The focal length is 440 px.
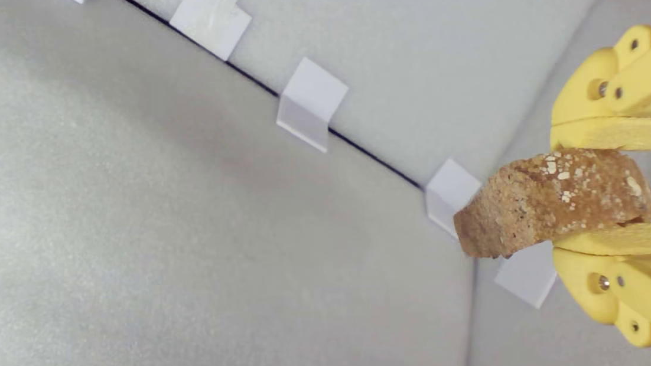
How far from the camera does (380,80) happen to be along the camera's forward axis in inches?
19.17

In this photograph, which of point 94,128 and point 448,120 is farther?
point 448,120

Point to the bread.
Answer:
(553, 208)

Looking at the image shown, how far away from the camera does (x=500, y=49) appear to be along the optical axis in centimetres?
48.0

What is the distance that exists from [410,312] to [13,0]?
17.34 inches

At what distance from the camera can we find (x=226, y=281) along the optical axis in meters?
0.34

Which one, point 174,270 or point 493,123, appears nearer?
point 174,270

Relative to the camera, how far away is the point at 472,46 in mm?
478

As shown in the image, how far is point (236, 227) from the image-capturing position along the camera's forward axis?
0.37m

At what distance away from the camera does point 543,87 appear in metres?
0.49

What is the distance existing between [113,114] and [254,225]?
0.15 m

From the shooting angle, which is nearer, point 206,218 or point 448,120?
point 206,218

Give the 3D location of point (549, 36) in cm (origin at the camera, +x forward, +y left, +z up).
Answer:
(47.6, -23.8, 15.5)

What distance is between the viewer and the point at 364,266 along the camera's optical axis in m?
0.42

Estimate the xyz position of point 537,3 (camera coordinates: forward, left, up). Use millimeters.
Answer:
(464, -220, 186)

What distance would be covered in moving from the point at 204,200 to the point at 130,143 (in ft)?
0.25

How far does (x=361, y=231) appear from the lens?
17.16 inches

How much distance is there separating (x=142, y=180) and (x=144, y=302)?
97mm
